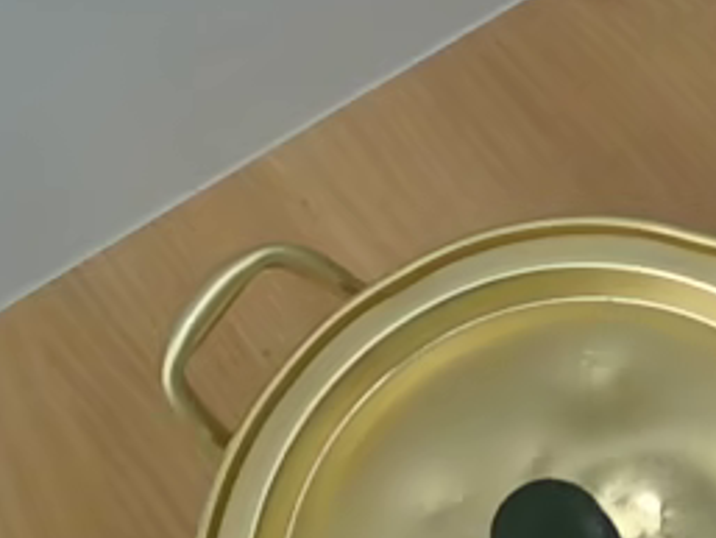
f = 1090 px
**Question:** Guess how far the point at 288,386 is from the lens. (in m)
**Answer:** About 0.265 m.

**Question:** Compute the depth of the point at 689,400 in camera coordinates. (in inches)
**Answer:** Somewhere near 9.3 in.

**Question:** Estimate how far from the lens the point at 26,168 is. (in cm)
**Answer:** Close to 35.6 cm.

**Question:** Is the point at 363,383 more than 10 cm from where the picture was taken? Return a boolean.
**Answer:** True

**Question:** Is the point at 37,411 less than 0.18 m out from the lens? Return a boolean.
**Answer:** False

